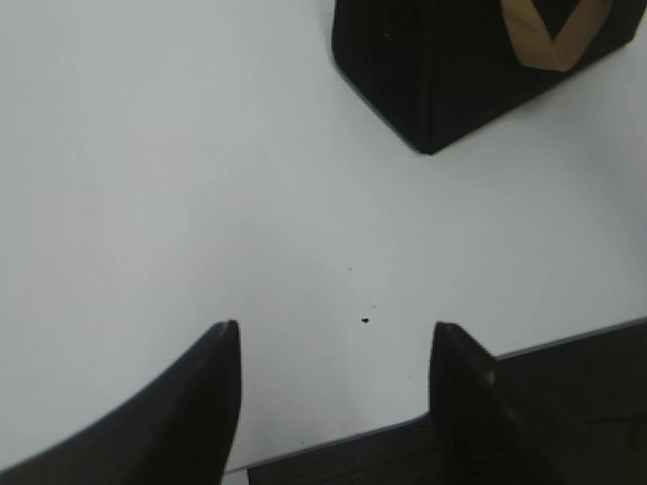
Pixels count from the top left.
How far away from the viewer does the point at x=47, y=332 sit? Depth: 13.6 in.
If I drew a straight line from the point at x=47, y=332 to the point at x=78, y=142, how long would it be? Best guess: 7.0 in.
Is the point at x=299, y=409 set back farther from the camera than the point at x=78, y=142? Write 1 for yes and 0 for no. 0
